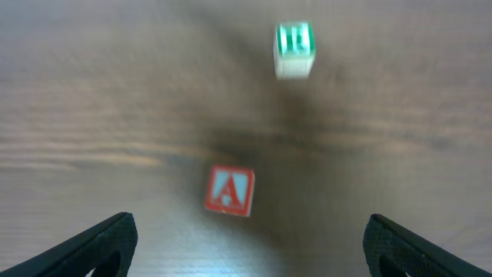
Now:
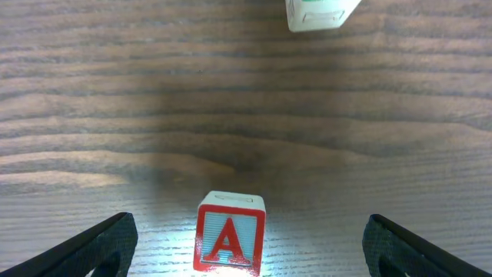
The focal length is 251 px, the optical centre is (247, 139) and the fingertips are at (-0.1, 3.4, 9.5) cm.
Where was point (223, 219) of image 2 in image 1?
[227, 175]
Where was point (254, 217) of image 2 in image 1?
[246, 176]
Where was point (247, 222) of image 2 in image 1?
[241, 179]
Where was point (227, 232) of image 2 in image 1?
[228, 184]
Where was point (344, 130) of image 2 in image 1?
[310, 136]
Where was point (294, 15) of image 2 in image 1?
[278, 67]
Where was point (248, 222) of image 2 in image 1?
[242, 179]
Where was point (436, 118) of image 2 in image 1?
[372, 132]
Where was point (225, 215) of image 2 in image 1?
[228, 173]
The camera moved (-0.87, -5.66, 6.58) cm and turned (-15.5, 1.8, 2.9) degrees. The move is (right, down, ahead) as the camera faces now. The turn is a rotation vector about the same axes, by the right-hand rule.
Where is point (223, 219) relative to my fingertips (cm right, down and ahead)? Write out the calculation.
Match in image 1: (227, 175)
Lens distortion: small
Corrected for the turn = (227, 175) rotated by (15.5, -1.8, -2.9) degrees = (219, 108)
Shift in y = 108 - 219 = -111 px
Pixels from centre = 108 - 139 = -31 px
Depth = (focal length * move down - pixels from centre * move ahead) / shift = (251 * (-5.66) - (-31) * 6.58) / (-111) = (-1420.66 - (-203.98)) / (-111) = -1216.68 / (-111) = 11.0 cm
Right of the camera = (x - centre x) * depth / focal length = (223 - 247) * 11.0 / 251 = -1.1 cm
Down from the camera = (y - centre y) * depth / focal length = (219 - 139) * 11.0 / 251 = 3.5 cm
From the fingertips = (right, down, depth) - fingertips = (-1.1, 3.5, 11.0) - (-0.1, 3.4, 9.5) = (-1.0, 0.1, 1.5) cm
Between the fingers? maybe
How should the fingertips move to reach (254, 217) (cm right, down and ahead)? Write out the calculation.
Match in image 1: (246, 176)
Lens distortion: small
Corrected for the turn = (246, 176) rotated by (15.5, -1.8, -2.9) degrees = (238, 108)
Shift in y = 108 - 217 = -109 px
Pixels from centre = 108 - 139 = -31 px
Depth = (focal length * move down - pixels from centre * move ahead) / shift = (251 * (-5.66) - (-31) * 6.58) / (-109) = (-1420.66 - (-203.98)) / (-109) = -1216.68 / (-109) = 11.2 cm
Right of the camera = (x - centre x) * depth / focal length = (254 - 247) * 11.2 / 251 = 0.3 cm
Down from the camera = (y - centre y) * depth / focal length = (217 - 139) * 11.2 / 251 = 3.5 cm
From the fingertips = (right, down, depth) - fingertips = (0.3, 3.5, 11.2) - (-0.1, 3.4, 9.5) = (0.4, 0.1, 1.7) cm
Between the fingers? maybe
